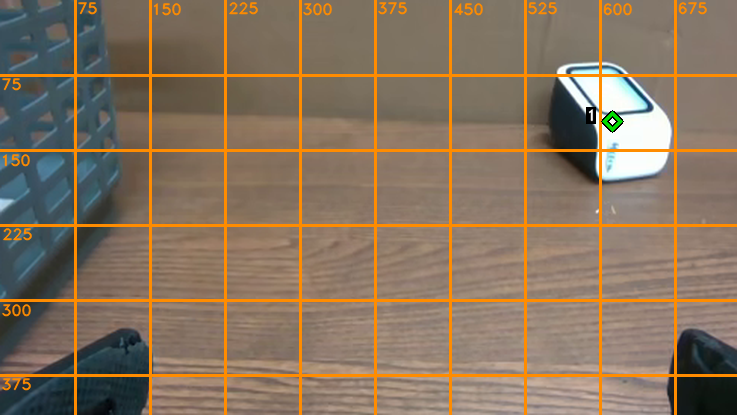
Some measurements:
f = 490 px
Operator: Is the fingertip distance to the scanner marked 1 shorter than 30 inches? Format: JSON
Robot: {"estimate": true}
